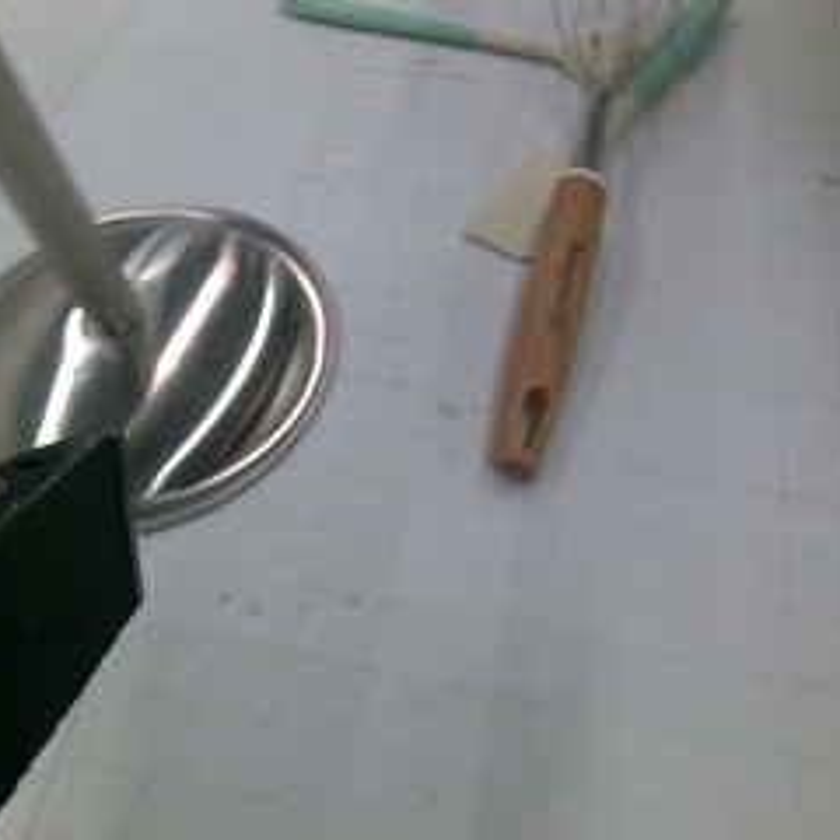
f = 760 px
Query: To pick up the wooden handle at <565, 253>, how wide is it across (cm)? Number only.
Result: 2.1
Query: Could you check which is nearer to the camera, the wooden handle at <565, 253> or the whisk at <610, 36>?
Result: wooden handle
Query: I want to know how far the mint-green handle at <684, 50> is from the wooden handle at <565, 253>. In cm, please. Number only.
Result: 16.1
